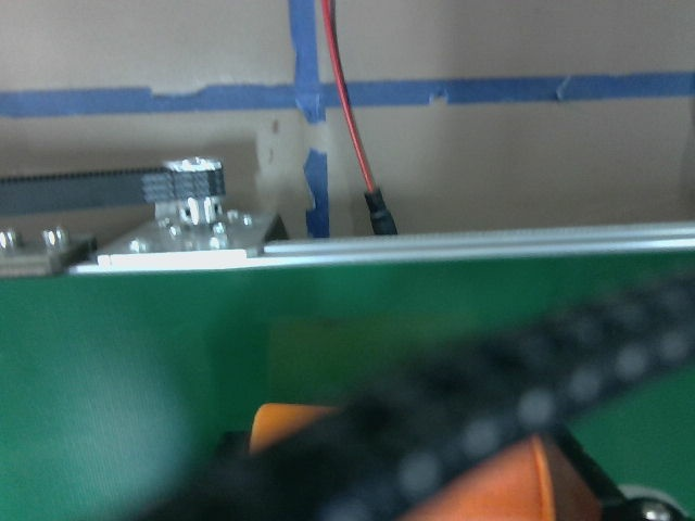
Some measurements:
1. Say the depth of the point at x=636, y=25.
The camera is 8.0 inches from the point at x=636, y=25.
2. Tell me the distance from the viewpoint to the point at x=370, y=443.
The point at x=370, y=443 sits about 3.8 inches away.
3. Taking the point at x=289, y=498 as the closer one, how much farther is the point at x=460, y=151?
I'd say 4.8 inches.
